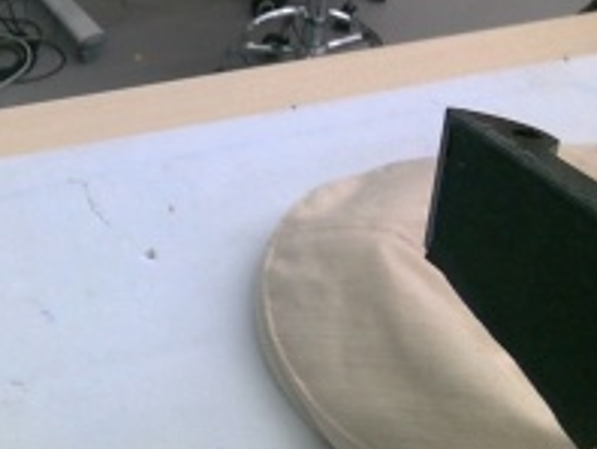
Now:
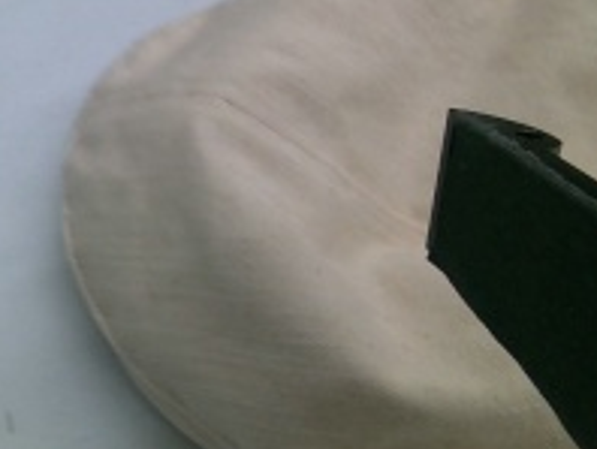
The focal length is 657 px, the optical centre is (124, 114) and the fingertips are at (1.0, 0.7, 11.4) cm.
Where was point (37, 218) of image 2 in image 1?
[232, 311]
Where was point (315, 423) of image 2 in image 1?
out of view
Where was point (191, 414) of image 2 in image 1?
out of view
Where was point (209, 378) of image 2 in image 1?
[398, 421]
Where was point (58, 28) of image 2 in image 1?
[234, 176]
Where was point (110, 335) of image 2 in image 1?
[308, 394]
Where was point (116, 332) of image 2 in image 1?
[315, 392]
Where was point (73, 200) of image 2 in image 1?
[276, 295]
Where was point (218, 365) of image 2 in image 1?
[405, 411]
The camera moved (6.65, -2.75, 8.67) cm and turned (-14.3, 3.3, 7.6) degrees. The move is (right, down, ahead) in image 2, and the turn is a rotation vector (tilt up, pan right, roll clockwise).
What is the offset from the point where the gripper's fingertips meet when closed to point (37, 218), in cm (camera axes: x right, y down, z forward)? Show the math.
Match in image 1: (232, 311)
Lens distortion: small
Corrected for the turn = (232, 311) rotated by (14.3, -3.3, -7.6) degrees = (203, 128)
Disparity in x = 203 − 37 = 166 px
Pixels from centre = 203 − 124 = 79 px
Depth = (focal length × move right − pixels from centre × move ahead) / disparity = (657 × 6.65 − 79 × 8.67) / 166 = (4369.05 − 684.93) / 166 = 3684.12 / 166 = 22.2 cm
Right of the camera = (x − centre x) × depth / focal length = (37 − 124) × 22.2 / 657 = -2.9 cm
Down from the camera = (y − centre y) × depth / focal length = (218 − 114) × 22.2 / 657 = 3.5 cm
Offset = (right, down, depth) − fingertips = (-2.9, 3.5, 22.2) − (1.0, 0.7, 11.4) = (-3.9, 2.8, 10.8) cm
Between the fingers? no
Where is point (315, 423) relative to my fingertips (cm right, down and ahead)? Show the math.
Match in image 1: out of view, so can't triangulate
Depth by eye ≈ 13.3 cm
Right of the camera = (x − centre x) × depth / focal length = (315 − 124) × 13.3 / 657 = 3.9 cm
Down from the camera = (y − centre y) × depth / focal length = (423 − 114) × 13.3 / 657 = 6.3 cm
Offset = (right, down, depth) − fingertips = (3.9, 6.3, 13.3) − (1.0, 0.7, 11.4) = (2.9, 5.6, 1.9) cm
Between the fingers? no
